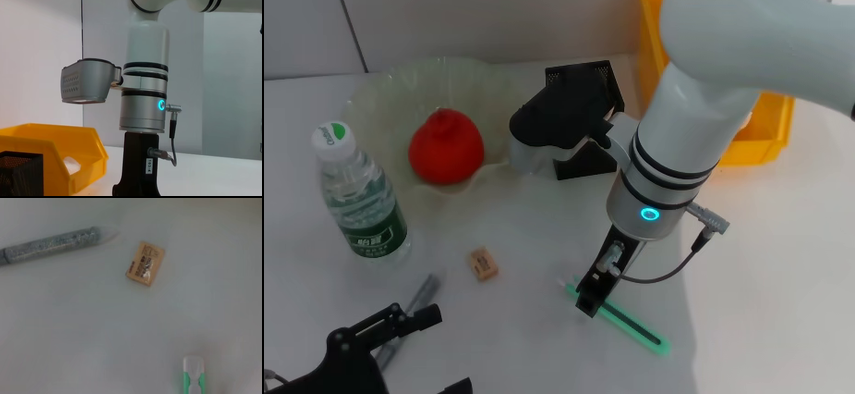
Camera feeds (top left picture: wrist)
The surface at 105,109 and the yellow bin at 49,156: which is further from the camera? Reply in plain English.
That would be the surface at 105,109.

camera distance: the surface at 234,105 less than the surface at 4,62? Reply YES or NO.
NO.

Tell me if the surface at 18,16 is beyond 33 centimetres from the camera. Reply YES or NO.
YES.

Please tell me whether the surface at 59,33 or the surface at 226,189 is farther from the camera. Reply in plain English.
The surface at 59,33 is farther.

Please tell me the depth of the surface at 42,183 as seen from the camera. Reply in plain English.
I'd estimate 43.0 centimetres.

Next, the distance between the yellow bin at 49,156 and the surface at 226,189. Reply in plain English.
35.7 centimetres or so.

